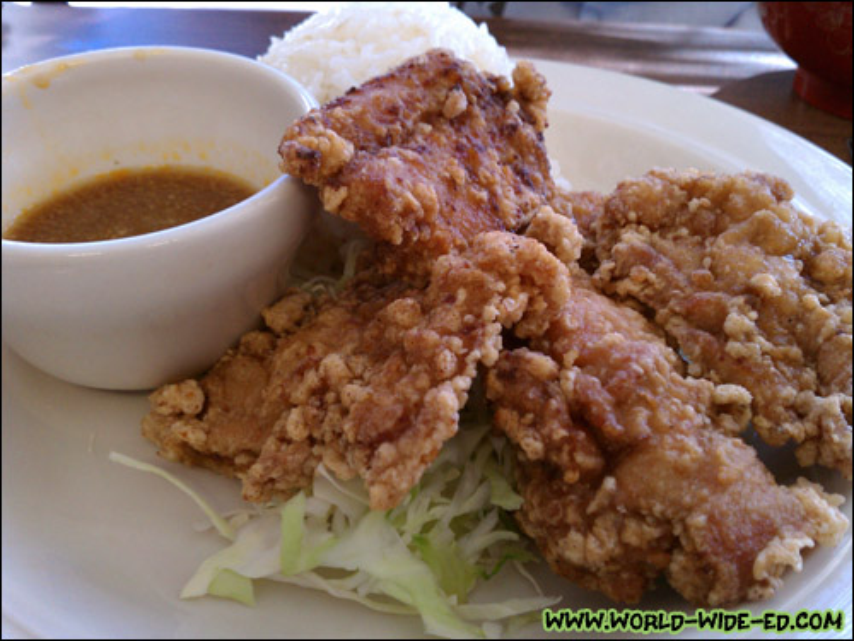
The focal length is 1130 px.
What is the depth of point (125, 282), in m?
0.231
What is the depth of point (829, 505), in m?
0.214
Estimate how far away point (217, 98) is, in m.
0.295
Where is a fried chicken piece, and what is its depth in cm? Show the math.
Pixel: (352, 378)
Edge pixels: (168, 457), (550, 279)
Size in pixels = √((550 - 168)² + (457 - 279)²) = 421 px
True size ≈ 8.5 cm
Depth = focal length · true size / size in pixels = 1130 · 8.5 / 421 = 22.8 cm
